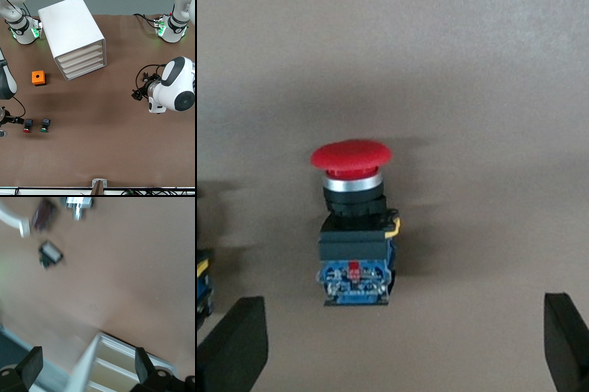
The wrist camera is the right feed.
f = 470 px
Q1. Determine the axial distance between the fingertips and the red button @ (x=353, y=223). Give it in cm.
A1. about 6.9 cm

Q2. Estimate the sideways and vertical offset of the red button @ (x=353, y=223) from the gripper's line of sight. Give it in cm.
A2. left: 2.9 cm / up: 0.6 cm

